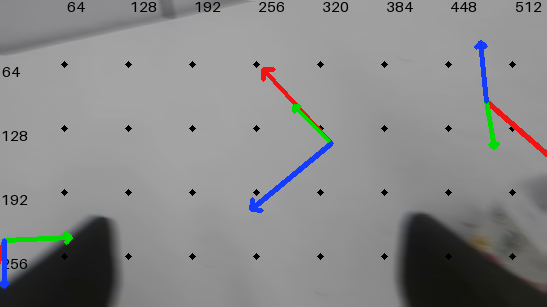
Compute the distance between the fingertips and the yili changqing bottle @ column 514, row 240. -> 22.1 centimeters.
